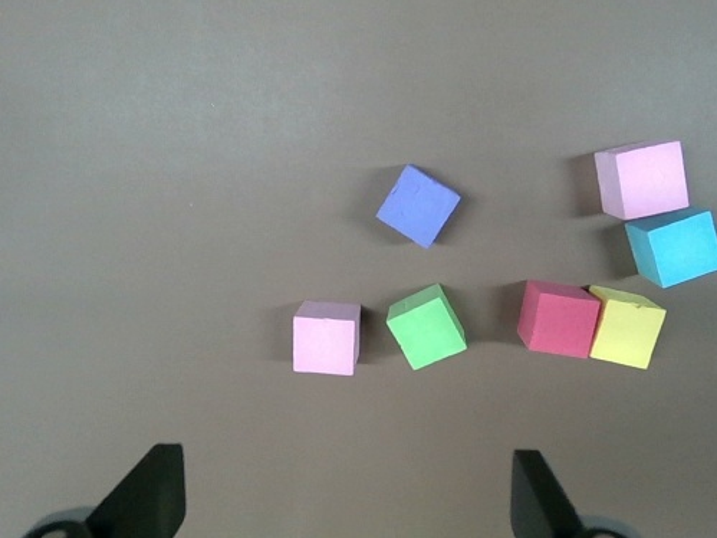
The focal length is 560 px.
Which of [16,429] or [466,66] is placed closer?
[466,66]

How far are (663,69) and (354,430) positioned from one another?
50.6 centimetres

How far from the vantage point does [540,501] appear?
0.398 feet

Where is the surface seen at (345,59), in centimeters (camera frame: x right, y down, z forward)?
(-1.3, -21.1, 56.1)

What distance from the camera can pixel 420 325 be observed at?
55.3 centimetres

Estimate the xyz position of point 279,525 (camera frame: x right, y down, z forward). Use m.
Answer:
(-0.096, 0.314, 0.683)

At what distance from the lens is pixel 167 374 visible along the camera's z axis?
2.144 feet

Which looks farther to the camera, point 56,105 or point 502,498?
point 502,498

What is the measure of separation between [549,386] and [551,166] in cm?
24.3

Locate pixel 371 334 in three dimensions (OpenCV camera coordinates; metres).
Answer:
(0.015, 0.073, 0.622)

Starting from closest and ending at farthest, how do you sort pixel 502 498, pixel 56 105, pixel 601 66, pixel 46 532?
pixel 46 532, pixel 601 66, pixel 56 105, pixel 502 498

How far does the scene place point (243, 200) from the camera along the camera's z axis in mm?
601

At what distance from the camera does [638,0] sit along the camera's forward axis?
1.721 feet

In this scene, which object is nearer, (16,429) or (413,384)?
(413,384)

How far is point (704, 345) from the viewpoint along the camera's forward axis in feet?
1.935

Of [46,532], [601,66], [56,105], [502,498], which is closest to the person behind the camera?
[46,532]

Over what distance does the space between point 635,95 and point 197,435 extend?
610 millimetres

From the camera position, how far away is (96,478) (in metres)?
0.691

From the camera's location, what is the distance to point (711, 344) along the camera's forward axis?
0.589 metres

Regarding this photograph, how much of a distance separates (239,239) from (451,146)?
0.248 m

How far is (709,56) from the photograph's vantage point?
0.529 m

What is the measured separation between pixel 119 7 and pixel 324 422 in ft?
1.614

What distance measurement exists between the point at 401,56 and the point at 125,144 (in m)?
0.304
